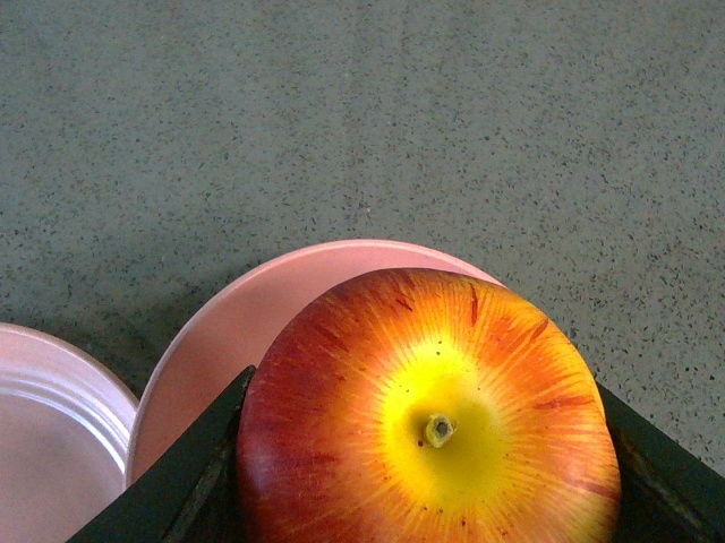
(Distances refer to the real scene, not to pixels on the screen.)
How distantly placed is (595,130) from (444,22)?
0.132 m

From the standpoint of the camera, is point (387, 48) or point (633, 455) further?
point (387, 48)

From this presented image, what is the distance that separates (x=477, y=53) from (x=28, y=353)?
0.299 m

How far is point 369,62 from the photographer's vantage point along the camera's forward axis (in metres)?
0.290

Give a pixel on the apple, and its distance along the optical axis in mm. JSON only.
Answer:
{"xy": [432, 420], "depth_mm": 69}

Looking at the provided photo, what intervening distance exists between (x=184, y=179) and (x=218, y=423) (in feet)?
0.621

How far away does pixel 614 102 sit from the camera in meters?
0.284

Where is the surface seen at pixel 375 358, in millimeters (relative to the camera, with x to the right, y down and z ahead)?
(2, 13, 72)

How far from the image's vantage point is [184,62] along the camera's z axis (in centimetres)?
28.1

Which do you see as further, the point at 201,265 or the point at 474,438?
the point at 201,265

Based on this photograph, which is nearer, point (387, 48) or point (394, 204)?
point (394, 204)

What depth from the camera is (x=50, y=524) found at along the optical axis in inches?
5.94

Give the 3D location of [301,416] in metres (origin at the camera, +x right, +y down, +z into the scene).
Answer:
(-0.009, 0.021, 0.068)

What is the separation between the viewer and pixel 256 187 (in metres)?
0.235

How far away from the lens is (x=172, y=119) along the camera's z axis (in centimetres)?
25.6

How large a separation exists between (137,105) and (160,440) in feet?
0.697

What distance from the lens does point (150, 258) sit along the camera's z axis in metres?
0.211

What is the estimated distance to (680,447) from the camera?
0.073 metres
